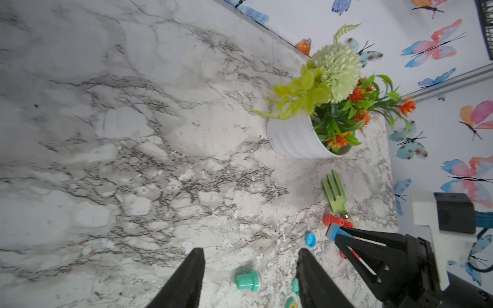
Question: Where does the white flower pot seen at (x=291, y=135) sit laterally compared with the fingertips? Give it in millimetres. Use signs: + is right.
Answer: +67

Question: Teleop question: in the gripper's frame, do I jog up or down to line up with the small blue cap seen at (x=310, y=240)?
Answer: down

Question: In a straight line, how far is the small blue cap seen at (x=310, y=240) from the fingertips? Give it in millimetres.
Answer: 319

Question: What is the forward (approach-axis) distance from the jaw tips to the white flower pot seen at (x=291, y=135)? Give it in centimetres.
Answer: 19.3

